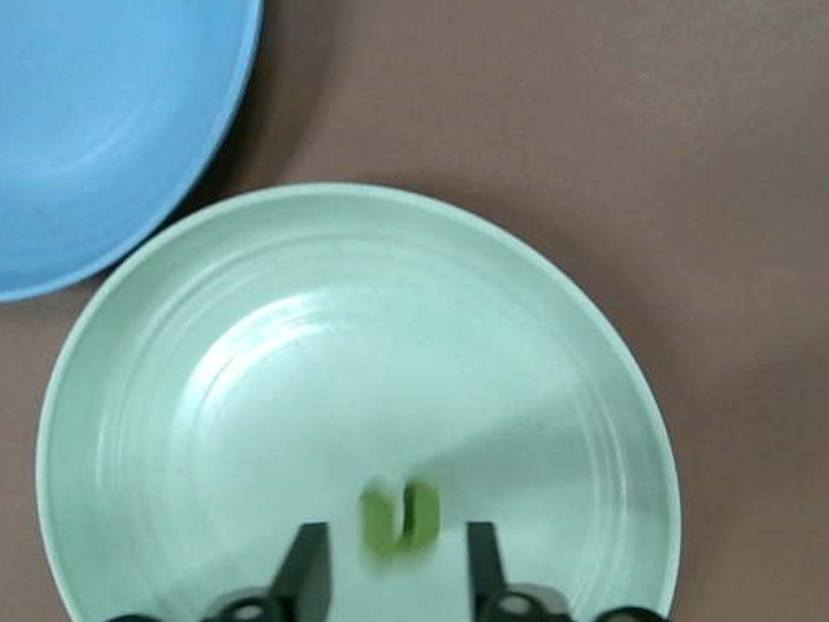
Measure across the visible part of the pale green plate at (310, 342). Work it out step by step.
Actual size: about 19.2 cm
Edges: (39, 446), (667, 446)
Apparent size = 667 - 39 = 628 px
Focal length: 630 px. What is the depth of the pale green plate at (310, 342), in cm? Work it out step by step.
Distance = focal length * actual size / apparent size = 630 * 19.2 / 628 = 19.3 cm
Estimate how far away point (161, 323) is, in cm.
20.5
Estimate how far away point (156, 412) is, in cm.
21.5
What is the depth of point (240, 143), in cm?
20.4
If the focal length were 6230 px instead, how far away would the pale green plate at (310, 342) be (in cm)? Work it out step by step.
Distance = focal length * actual size / apparent size = 6230 * 19.2 / 628 = 190.5 cm
